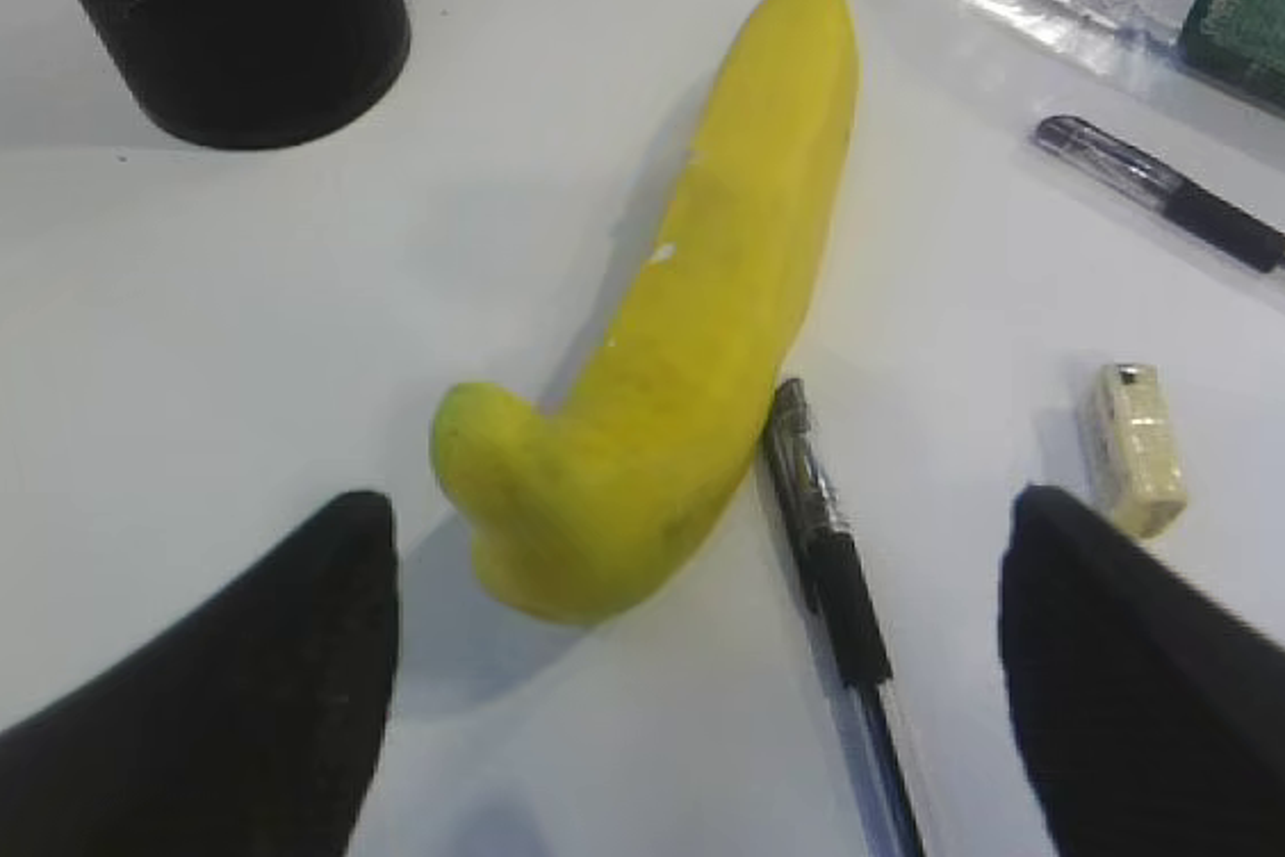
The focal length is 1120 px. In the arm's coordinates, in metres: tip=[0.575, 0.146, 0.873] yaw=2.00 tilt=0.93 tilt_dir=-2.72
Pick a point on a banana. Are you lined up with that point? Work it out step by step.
Banana: pixel (588, 502)
Where the gripper would land if lowered vertically: (681, 754)
Gap right in the picture ≈ -0.016 m
Gap up in the picture ≈ 0.025 m
Picture right, in the arm's axes = (cos(yaw), sin(yaw)) = (cos(2.00), sin(2.00)) = (-0.416, 0.909)
Picture up, in the arm's axes = (-sin(yaw), cos(yaw)) = (-0.909, -0.416)
Move = gap right × picture right + gap up × picture up = -0.016 × (-0.416, 0.909) + 0.025 × (-0.909, -0.416) = (-0.016, -0.025) m
Target = tip + move = (0.575, 0.146) + (-0.016, -0.025) = (0.559, 0.121) m
Distance to move = √((-0.016)² + (-0.025)²) = 0.030 m
Lined up (within 0.02 m)? 0.030 ≥ 0.02, so no
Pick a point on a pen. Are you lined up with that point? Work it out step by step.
Pen: pixel (821, 543)
Where the gripper would land if lowered vertically: (681, 754)
Gap right in the picture ≈ 0.029 m
Gap up in the picture ≈ 0.039 m
Picture right, in the arm's axes = (cos(yaw), sin(yaw)) = (cos(2.00), sin(2.00)) = (-0.416, 0.909)
Picture up, in the arm's axes = (-sin(yaw), cos(yaw)) = (-0.909, -0.416)
Move = gap right × picture right + gap up × picture up = 0.029 × (-0.416, 0.909) + 0.039 × (-0.909, -0.416) = (-0.048, 0.010) m
Target = tip + move = (0.575, 0.146) + (-0.048, 0.010) = (0.527, 0.156) m
Distance to move = √((-0.048)² + 0.010²) = 0.049 m
Lined up (within 0.02 m)? 0.049 ≥ 0.02, so no
